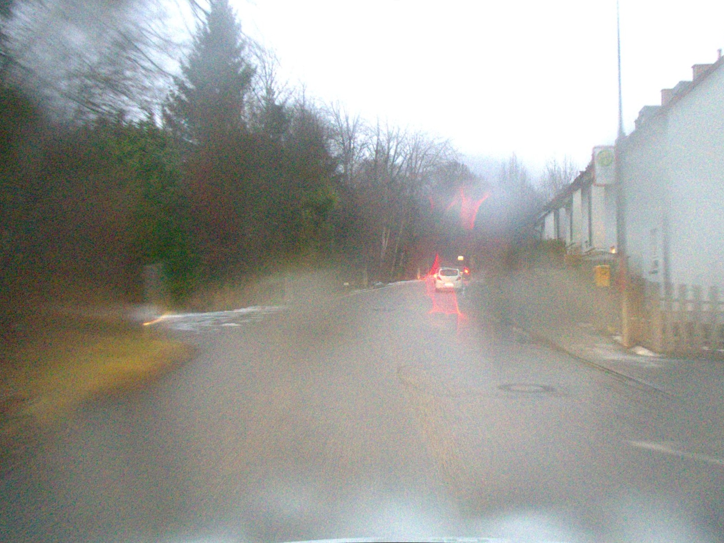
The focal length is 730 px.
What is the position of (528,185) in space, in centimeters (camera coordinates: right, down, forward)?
(1308, -643, 5691)

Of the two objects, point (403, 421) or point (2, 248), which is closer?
point (403, 421)

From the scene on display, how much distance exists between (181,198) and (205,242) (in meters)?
1.71

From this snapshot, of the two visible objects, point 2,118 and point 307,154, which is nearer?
point 2,118

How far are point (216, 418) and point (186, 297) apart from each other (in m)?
19.6

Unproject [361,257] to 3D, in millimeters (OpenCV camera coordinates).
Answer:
(-35, -1140, 62358)

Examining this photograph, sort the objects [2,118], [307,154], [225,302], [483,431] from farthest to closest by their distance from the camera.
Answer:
[307,154] > [225,302] > [2,118] > [483,431]

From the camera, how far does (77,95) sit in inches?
544

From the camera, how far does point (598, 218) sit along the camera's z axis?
1207 inches

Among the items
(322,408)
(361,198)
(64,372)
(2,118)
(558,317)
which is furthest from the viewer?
(361,198)

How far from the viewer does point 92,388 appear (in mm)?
8569

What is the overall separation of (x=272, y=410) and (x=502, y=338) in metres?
9.47

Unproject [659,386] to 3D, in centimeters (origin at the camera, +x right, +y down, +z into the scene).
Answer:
(402, 148, 973)

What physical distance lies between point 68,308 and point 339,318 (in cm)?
902

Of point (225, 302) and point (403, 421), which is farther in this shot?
point (225, 302)

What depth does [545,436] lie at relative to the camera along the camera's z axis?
679 centimetres

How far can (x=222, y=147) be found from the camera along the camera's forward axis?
97.6 feet

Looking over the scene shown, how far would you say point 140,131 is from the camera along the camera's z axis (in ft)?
48.6

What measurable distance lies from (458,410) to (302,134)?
71.4ft

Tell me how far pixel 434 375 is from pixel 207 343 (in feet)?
18.7

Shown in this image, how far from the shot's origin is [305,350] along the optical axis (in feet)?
43.7

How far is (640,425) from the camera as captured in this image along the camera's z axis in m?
7.27

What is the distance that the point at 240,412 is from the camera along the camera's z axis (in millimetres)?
7675
